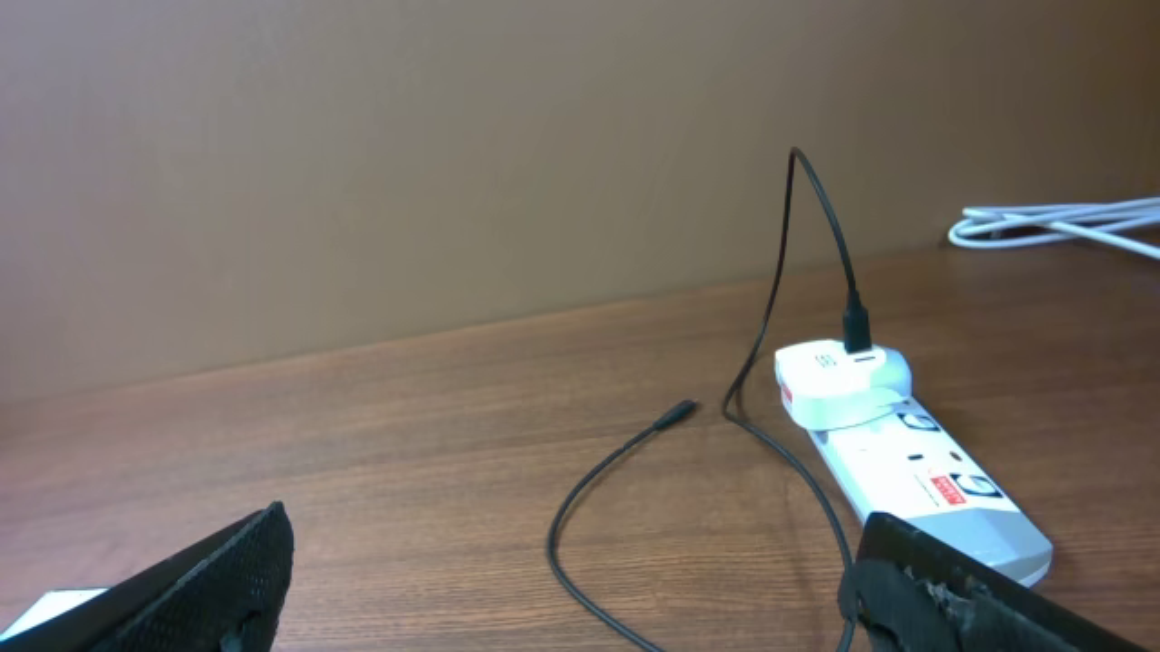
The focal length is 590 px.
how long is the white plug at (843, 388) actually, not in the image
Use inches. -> about 2.8in
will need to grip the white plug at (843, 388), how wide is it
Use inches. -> about 1.9in
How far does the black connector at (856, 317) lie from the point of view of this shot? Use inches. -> about 13.3in
